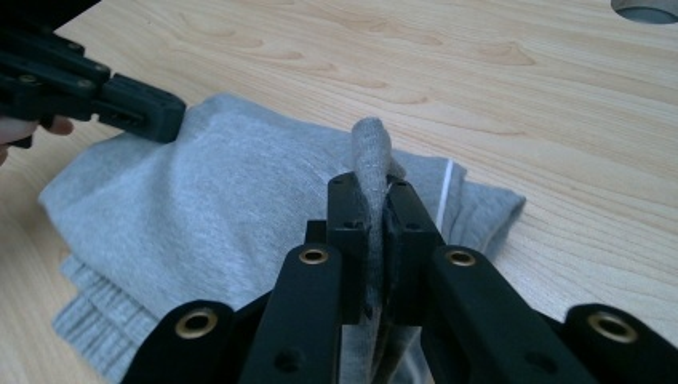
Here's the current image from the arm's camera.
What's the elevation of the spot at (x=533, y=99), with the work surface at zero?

0 millimetres

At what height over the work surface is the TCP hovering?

73 millimetres

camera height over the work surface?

171 millimetres

